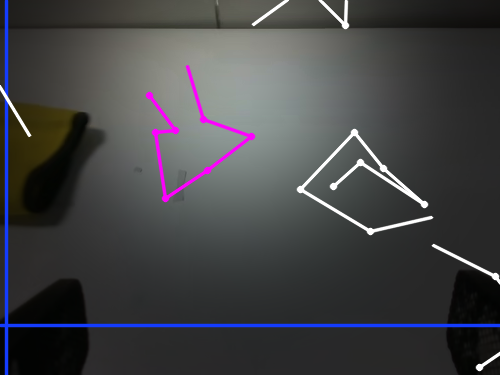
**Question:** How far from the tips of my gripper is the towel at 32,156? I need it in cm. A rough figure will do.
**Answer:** 43 centimetres

